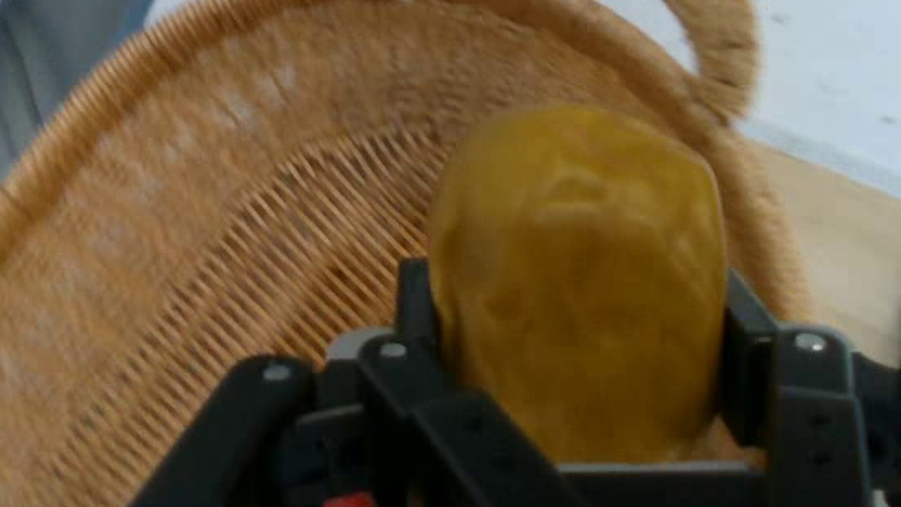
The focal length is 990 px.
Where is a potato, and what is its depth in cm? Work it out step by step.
Pixel: (578, 275)
Edges: (430, 283), (725, 283)
Span in the image = 725 - 430 = 295 px
Real span ≈ 4.5 cm
Distance from the camera = focal length · real span / span in the image = 990 · 4.5 / 295 = 15.1 cm
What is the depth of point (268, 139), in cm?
38.3
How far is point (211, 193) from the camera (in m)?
0.384
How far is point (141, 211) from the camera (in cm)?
37.6
